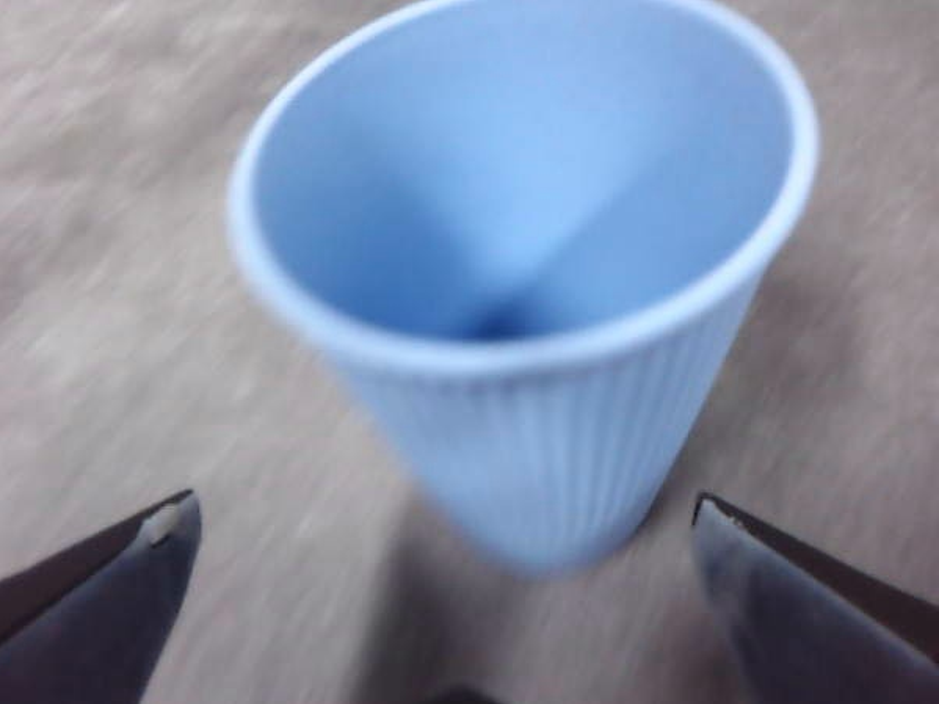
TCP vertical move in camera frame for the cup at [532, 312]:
up
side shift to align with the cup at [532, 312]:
right: 0.020 meters
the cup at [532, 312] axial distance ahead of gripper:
0.051 meters
